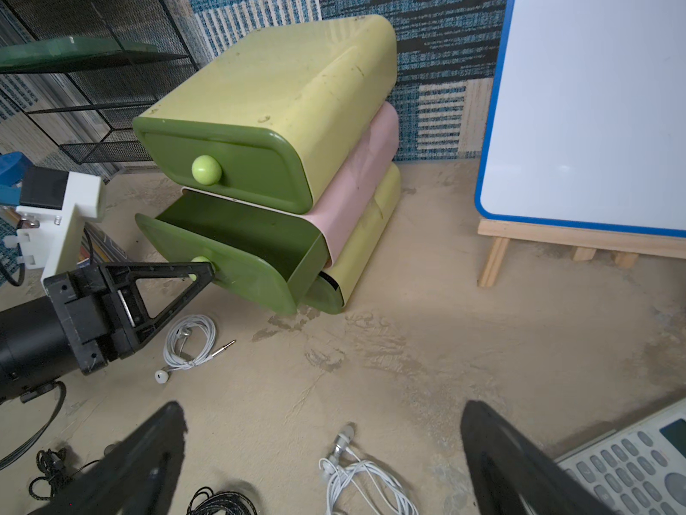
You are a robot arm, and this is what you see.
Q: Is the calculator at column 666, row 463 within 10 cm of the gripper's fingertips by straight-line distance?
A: no
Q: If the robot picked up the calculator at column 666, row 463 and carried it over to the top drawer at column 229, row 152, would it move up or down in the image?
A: up
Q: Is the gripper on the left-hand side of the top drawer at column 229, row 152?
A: no
